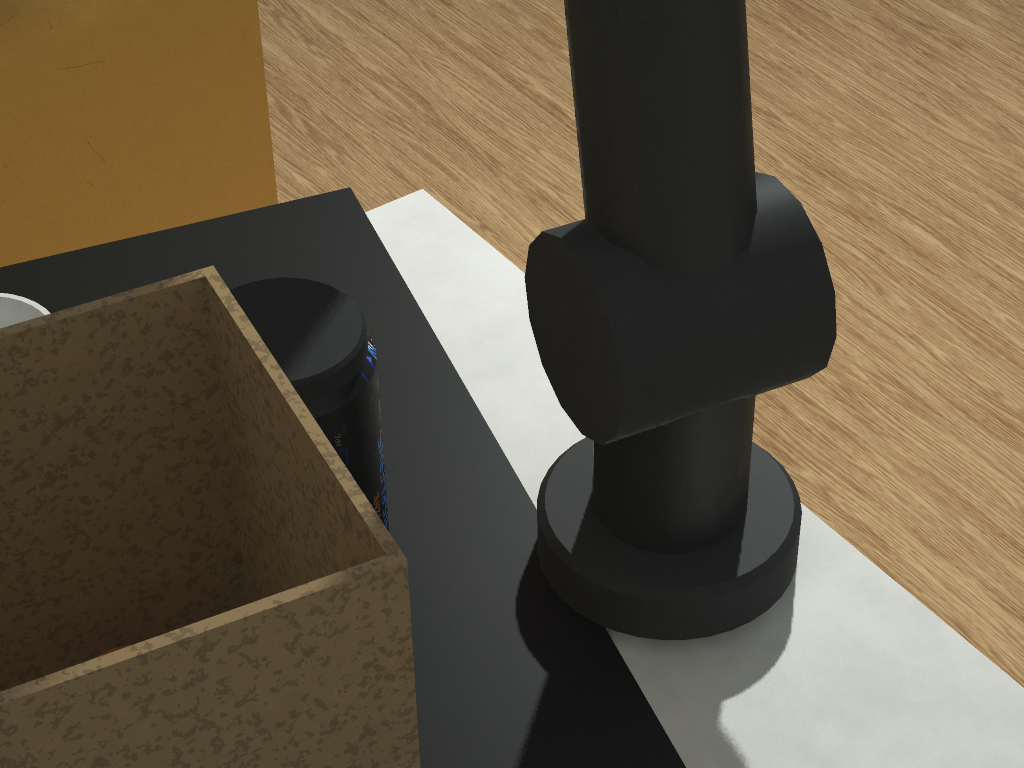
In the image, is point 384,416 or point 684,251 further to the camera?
point 384,416

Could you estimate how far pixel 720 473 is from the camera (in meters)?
1.019

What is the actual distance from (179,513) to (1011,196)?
6.448 feet

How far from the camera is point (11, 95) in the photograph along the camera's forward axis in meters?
1.392

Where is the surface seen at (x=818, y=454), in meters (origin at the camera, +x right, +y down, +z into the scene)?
(0.340, 0.078, 2.389)

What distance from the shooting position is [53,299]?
1.263m

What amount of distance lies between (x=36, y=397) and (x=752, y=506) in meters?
0.361

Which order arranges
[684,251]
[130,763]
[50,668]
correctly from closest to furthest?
[130,763]
[684,251]
[50,668]

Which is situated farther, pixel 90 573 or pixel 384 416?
pixel 384 416

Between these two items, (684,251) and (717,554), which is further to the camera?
(717,554)

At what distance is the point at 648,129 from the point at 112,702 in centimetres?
33.5

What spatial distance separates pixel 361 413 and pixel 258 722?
0.238 meters

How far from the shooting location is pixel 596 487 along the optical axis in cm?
105.3

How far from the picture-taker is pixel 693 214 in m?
0.932

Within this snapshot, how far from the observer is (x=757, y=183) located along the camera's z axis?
3.227 ft

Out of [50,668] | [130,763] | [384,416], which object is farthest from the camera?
[384,416]

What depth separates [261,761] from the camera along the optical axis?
810mm

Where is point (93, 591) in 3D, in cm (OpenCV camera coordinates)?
(-19.2, 9.5, 99.0)

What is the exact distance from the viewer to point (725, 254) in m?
0.947

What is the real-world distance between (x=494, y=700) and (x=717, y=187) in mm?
269

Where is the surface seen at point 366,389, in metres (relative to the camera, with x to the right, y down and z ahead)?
(-0.068, 0.003, 1.003)

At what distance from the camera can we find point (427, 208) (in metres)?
1.329

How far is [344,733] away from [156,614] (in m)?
0.222
